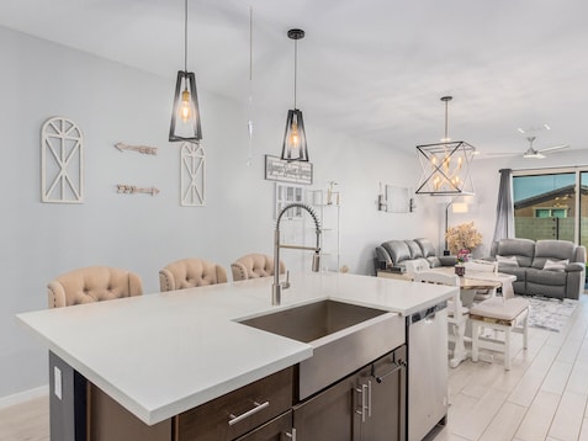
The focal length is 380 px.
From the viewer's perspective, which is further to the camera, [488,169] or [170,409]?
[488,169]

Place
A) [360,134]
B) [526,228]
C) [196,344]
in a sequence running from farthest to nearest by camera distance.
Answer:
[526,228], [360,134], [196,344]

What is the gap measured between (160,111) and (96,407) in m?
2.87

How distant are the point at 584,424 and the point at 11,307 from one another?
4.10 m

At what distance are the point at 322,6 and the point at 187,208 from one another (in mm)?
2277

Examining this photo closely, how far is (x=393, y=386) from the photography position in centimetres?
195

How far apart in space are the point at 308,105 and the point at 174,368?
3878mm

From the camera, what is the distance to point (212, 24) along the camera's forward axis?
2598mm

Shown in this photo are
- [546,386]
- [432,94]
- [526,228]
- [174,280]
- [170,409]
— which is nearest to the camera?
[170,409]

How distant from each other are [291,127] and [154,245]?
175 cm

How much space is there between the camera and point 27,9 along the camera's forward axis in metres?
2.42

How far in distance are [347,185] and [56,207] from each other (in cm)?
422

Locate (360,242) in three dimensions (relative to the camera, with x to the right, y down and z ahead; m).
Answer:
(1.12, 0.36, 6.41)

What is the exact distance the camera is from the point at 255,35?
9.06 ft

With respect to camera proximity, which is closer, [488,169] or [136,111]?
[136,111]

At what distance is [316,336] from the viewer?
2243 millimetres

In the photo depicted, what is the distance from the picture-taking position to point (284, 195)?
494 cm

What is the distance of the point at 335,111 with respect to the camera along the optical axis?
15.6 ft

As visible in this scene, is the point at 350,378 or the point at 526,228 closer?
the point at 350,378

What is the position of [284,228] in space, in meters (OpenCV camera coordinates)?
(-0.14, 0.10, 4.93)

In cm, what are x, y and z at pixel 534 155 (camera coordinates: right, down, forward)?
(346, -94, 549)

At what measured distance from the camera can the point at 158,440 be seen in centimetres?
104

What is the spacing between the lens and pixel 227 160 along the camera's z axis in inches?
165
